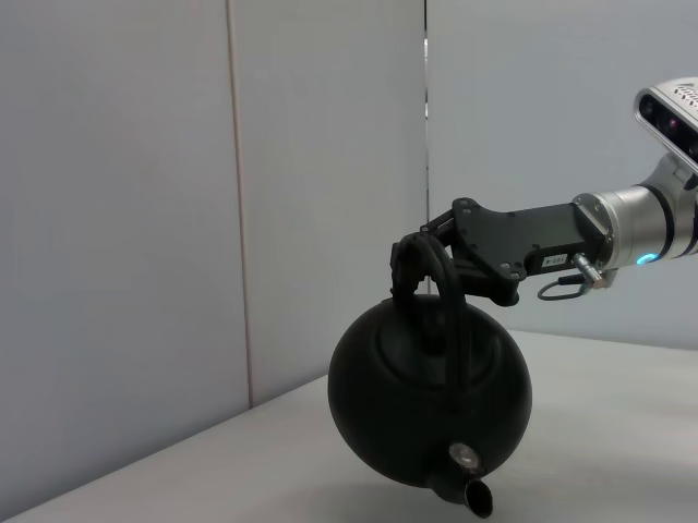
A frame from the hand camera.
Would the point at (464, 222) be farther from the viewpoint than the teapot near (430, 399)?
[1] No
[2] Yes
2
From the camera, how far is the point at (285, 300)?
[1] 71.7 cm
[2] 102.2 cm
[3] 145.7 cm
1
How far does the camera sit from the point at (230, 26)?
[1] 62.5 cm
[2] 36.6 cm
1
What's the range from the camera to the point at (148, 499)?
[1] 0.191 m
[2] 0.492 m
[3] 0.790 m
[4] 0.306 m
2
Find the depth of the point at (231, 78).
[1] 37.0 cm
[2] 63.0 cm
2
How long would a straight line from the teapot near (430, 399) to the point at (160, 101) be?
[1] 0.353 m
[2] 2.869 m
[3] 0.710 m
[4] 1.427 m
1
